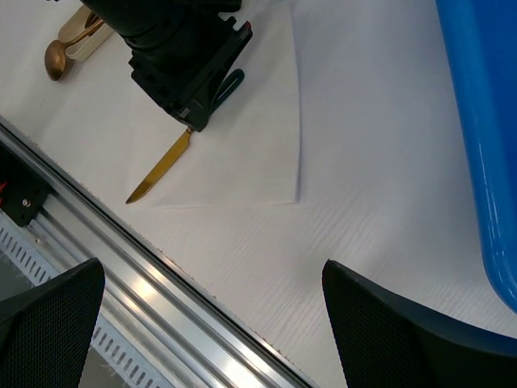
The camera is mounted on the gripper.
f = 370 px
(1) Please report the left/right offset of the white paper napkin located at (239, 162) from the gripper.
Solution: To be in line with the white paper napkin, the fingertips should slide 2.6 centimetres to the right.
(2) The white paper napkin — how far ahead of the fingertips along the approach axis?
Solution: Projected onto the approach axis, the distance from the fingertips to the white paper napkin comes to 21.5 centimetres.
